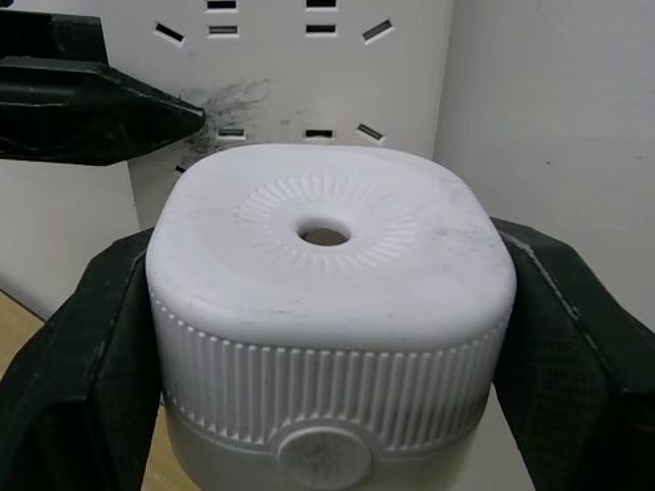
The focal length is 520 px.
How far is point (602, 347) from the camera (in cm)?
6.0
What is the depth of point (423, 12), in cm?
12.7
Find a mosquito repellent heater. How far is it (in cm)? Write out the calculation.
Pixel: (329, 264)
Endpoints: (154, 323), (508, 323)
Span in the image = 508 - 154 = 354 px
Actual span ≈ 4.9 cm
Depth = focal length × actual span / span in the image = 520 × 4.9 / 354 = 7.2 cm
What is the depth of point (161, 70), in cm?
14.1
